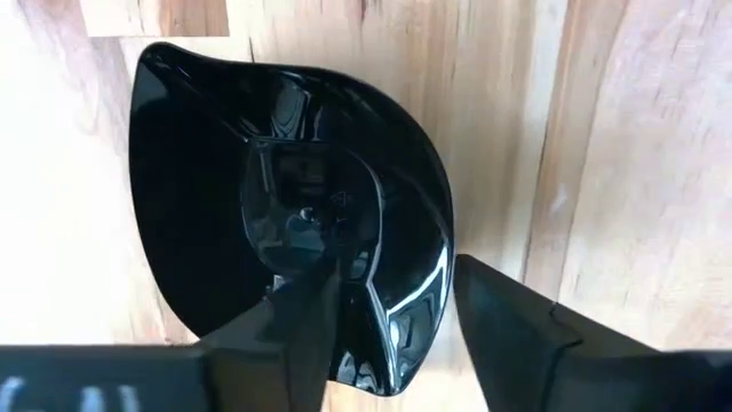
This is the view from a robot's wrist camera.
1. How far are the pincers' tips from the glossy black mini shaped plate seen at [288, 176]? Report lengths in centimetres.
The gap is 4.3cm.
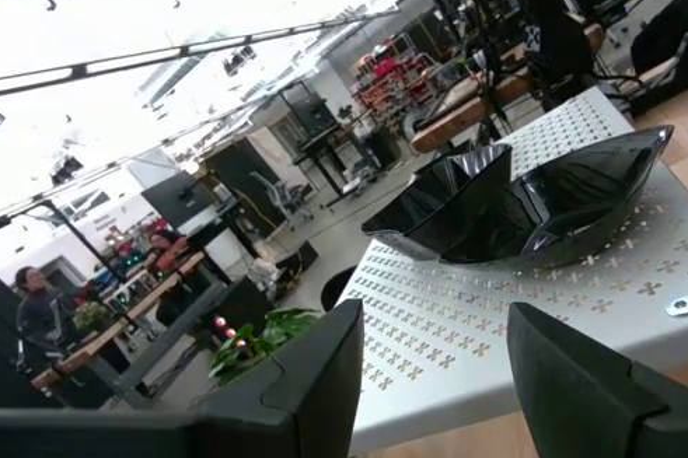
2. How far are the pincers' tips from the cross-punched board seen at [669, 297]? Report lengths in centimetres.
The gap is 10.8cm.
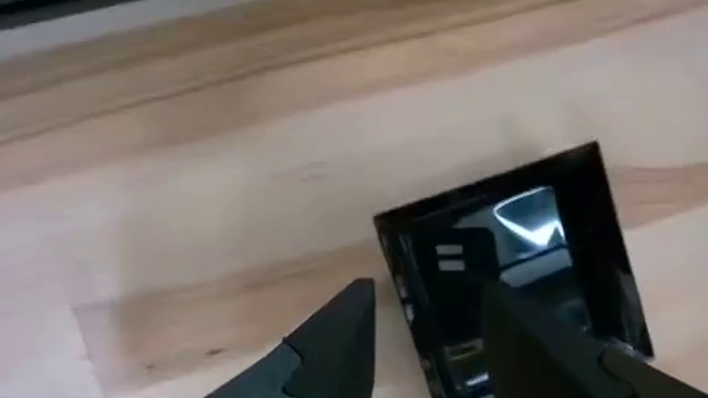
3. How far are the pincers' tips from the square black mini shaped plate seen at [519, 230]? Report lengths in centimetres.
The gap is 3.2cm.
